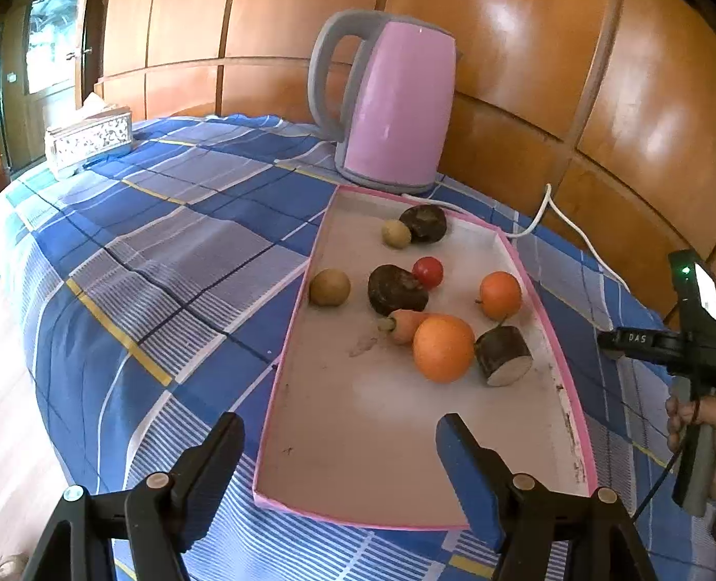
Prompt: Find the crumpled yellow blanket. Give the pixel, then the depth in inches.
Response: I can't find the crumpled yellow blanket in this picture.

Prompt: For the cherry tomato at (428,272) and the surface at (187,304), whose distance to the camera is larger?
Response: the cherry tomato at (428,272)

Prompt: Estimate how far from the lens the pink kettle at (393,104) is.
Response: 13.3 inches

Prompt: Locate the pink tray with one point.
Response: (285,363)

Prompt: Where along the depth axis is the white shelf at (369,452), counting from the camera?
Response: I can't tell, because I don't see any white shelf.

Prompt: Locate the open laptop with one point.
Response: No open laptop in view, so I can't say.

